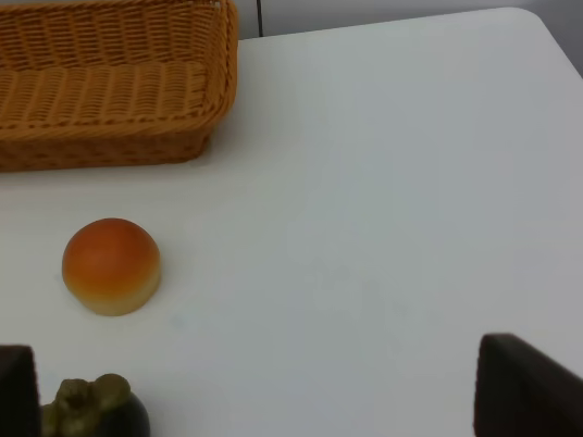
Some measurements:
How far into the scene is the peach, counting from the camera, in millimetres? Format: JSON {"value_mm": 428}
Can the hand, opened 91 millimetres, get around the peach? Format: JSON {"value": true}
